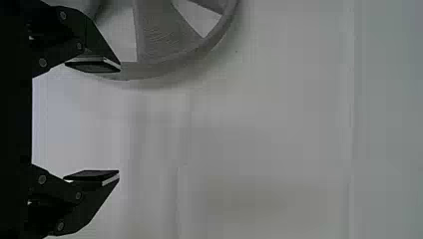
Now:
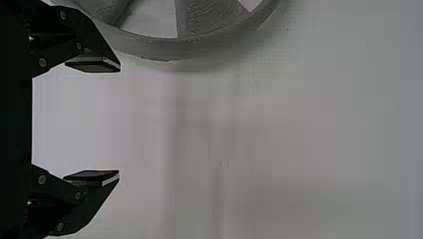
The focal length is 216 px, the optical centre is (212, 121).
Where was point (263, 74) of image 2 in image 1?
[215, 90]
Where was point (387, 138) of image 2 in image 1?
[318, 144]
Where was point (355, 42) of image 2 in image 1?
[292, 64]
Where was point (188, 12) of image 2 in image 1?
[146, 36]
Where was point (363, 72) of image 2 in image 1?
[299, 89]
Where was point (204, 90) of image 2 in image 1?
[162, 105]
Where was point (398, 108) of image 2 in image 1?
[326, 118]
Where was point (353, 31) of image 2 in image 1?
[290, 54]
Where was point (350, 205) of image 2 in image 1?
[289, 201]
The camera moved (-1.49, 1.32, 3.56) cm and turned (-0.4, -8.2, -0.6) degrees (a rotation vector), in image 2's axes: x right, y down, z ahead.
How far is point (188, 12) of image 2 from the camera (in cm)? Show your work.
Match in image 1: (146, 36)
Lens distortion: small
With the camera's turn undone = (146, 36) rotated by (0.4, 8.2, 0.6) degrees = (179, 37)
Disparity in y = 37 - 12 = 25 px
Pixels from centre = 37 - 121 = -84 px
Depth = (focal length * move down - pixels from centre * move ahead) / disparity = (216 * 1.32 - (-84) * 3.56) / 25 = (285.12 - (-299.04)) / 25 = 584.16 / 25 = 23.4 cm
